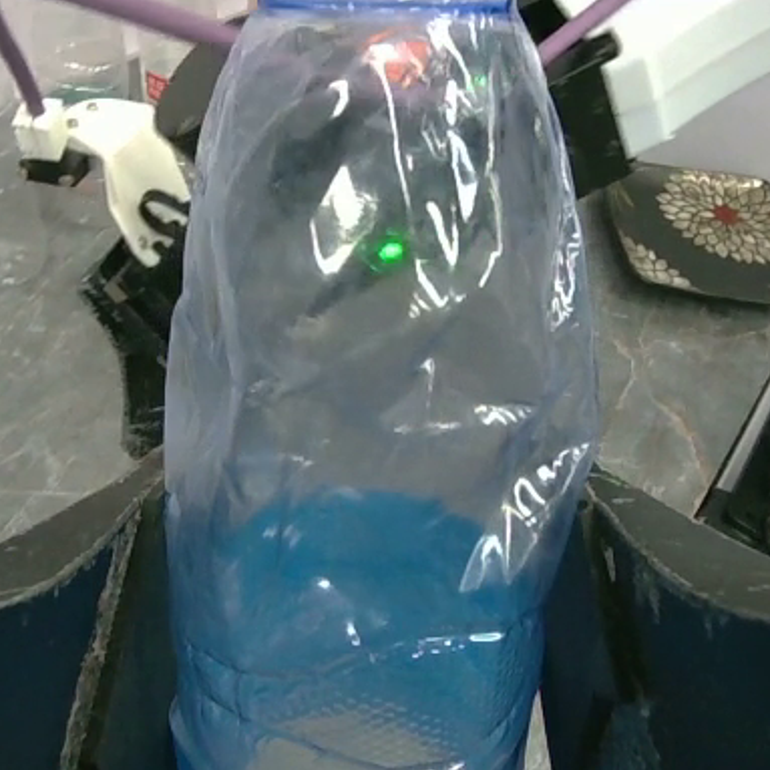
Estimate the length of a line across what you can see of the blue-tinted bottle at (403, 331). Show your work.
Physical size ≈ 5.0 cm
Endpoints: (171, 331), (592, 331)
Apparent size = 592 - 171 = 421 px
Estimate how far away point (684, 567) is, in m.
0.08
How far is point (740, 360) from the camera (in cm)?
65.8
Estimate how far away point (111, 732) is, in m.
0.08
